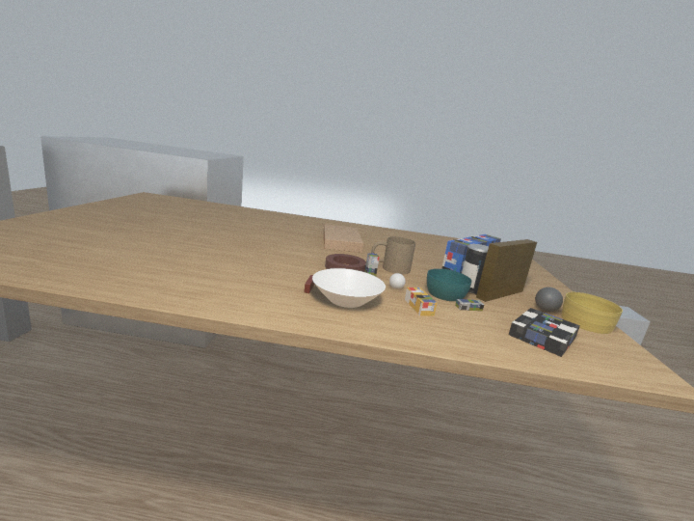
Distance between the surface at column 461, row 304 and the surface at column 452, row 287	46 mm
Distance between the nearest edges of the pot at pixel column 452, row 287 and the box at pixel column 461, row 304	14 mm
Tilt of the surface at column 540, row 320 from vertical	90°
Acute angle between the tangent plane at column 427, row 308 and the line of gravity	1°
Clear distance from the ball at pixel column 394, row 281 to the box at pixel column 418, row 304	47 mm
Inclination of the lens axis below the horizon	18°
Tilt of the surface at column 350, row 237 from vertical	89°
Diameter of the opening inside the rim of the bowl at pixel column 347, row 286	159 mm
